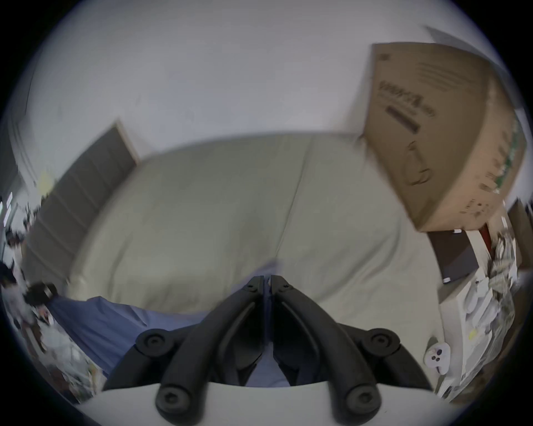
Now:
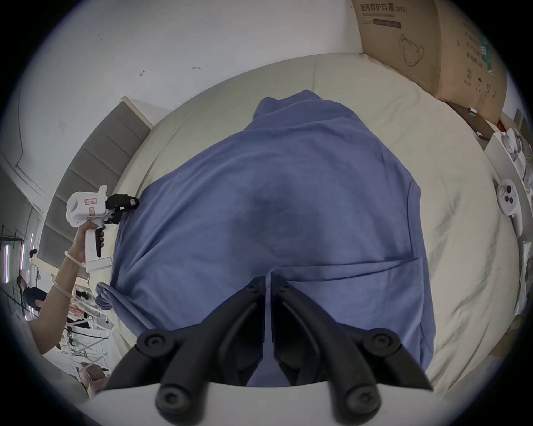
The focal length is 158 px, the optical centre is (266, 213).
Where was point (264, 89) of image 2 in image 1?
[243, 198]
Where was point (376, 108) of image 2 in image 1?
[337, 276]
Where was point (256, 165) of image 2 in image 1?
hidden
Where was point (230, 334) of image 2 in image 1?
on the gripper
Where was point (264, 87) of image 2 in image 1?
[245, 192]
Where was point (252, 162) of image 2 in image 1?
hidden
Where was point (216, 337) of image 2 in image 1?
on the gripper
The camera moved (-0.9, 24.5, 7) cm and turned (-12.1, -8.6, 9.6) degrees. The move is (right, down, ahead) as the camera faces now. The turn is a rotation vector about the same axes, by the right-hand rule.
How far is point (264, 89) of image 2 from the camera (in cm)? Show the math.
In image 1: (243, 198)
Lens distortion: too large to triangulate
Depth ≈ 39.0 cm
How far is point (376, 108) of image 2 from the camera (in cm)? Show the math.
In image 1: (337, 276)
Lens distortion: too large to triangulate
Depth ≈ 21.2 cm
